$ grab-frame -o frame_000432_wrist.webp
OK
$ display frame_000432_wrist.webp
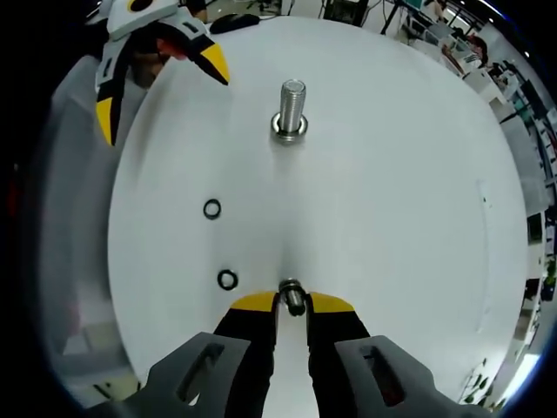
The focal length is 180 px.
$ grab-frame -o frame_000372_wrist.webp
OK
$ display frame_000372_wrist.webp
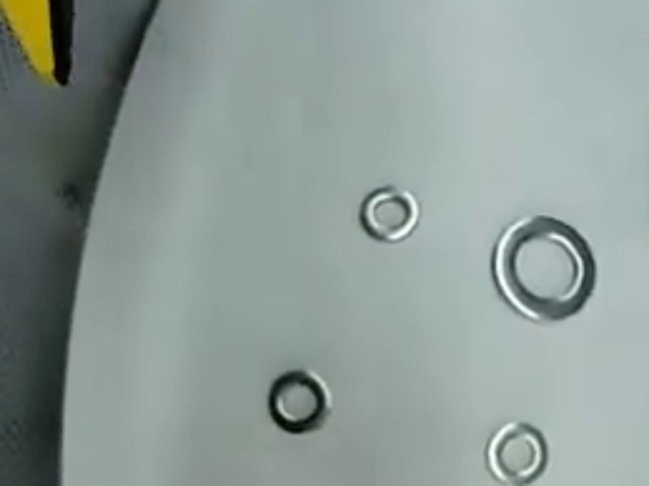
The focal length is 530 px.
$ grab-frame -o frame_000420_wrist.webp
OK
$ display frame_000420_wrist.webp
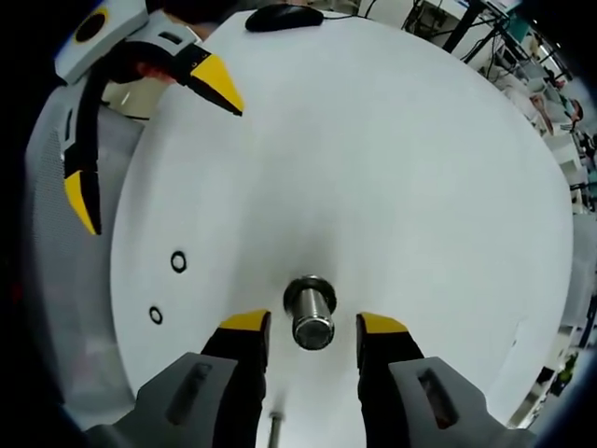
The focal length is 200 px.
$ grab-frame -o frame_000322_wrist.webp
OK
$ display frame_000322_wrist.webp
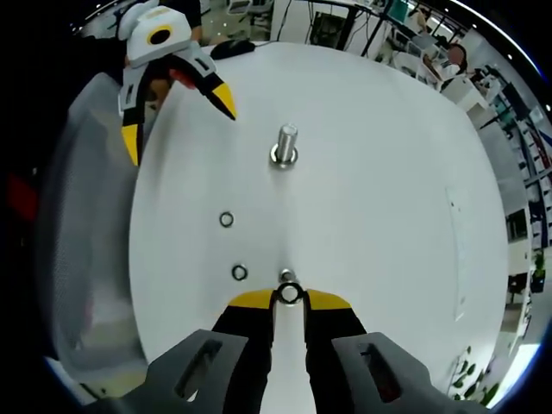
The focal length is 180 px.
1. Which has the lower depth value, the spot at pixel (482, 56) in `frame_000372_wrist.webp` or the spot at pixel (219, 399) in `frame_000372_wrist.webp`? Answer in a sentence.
Of the two, the spot at pixel (482, 56) in `frame_000372_wrist.webp` and the spot at pixel (219, 399) in `frame_000372_wrist.webp`, the one nearest the camera is the spot at pixel (219, 399) in `frame_000372_wrist.webp`.
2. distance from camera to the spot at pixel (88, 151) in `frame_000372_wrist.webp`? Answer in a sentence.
The camera is separated from the spot at pixel (88, 151) in `frame_000372_wrist.webp` by 21.3 cm.
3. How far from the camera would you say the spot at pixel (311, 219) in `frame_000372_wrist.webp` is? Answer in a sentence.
The spot at pixel (311, 219) in `frame_000372_wrist.webp` lies at roughly 18.3 cm from the camera.
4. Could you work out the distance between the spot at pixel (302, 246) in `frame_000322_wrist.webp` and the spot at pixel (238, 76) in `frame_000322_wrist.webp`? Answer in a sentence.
The distance from the spot at pixel (302, 246) in `frame_000322_wrist.webp` to the spot at pixel (238, 76) in `frame_000322_wrist.webp` is 34.2 cm.
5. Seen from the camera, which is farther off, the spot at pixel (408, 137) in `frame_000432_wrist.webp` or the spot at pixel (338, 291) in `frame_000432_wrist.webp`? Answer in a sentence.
Of the spot at pixel (408, 137) in `frame_000432_wrist.webp` and the spot at pixel (338, 291) in `frame_000432_wrist.webp`, the more distant from the viewpoint is the spot at pixel (408, 137) in `frame_000432_wrist.webp`.
